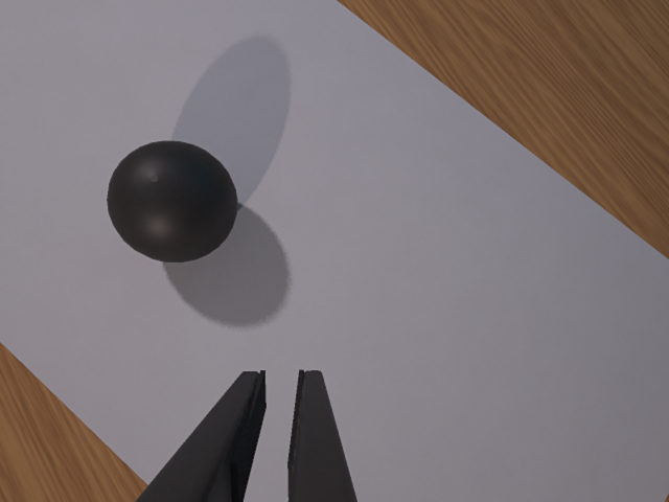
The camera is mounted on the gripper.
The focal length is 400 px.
Q1. How far must the end effector travel sideways and vertically to aim directly at the ball @ 171,201 in centimeters? Digits only. Use signs: + is right and up.
A1. [-6.2, 4.1]

Q2. What distance along the pointing axis separates the jaws from point 94,275 in centimeters? Digits only.
A2. 14.6

Q3. Q: lateral offset of point 559,104 from the end effector's fingertips. In centimeters, please. Digits only. Use signs: + is right.
A3. 18.7

Q4. gripper pushed 20 cm where it points... still short of the ball @ 171,201?
A4. No.

Q5. Work out how far left or right point 347,24 is from the claw. In centimeters, please. Digits only. Positive means right.
A5. 2.9

Q6. in gripper frame, up/down to point 559,104 in centimeters? Digits only. Use signs: + is up.
A6. 10.7

Q7. Point 94,275: left or right of the hand?
A7. left

